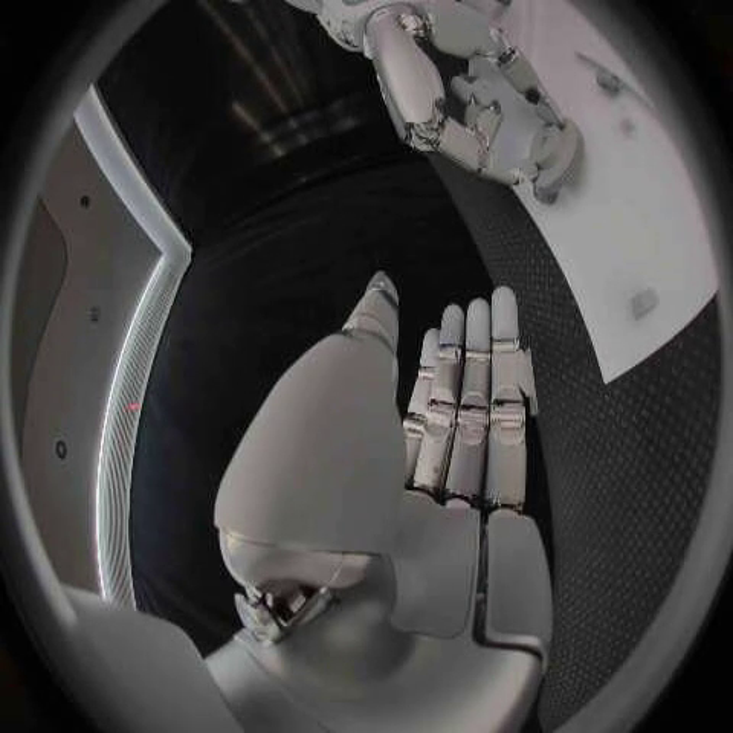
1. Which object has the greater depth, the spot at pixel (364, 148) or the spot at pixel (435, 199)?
the spot at pixel (364, 148)
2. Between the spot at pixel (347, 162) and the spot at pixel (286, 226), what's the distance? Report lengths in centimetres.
roughly 52.7 cm
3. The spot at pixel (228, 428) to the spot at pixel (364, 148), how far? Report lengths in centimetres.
roughly 145.2 cm
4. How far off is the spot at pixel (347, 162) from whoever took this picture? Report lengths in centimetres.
roughly 110.7 cm
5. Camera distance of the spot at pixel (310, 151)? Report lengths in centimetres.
roughly 103.7 cm
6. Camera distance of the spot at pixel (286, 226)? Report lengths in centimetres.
roughly 108.3 cm
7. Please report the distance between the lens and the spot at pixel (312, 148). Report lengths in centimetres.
roughly 102.3 cm
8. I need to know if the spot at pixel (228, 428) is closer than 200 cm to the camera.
yes
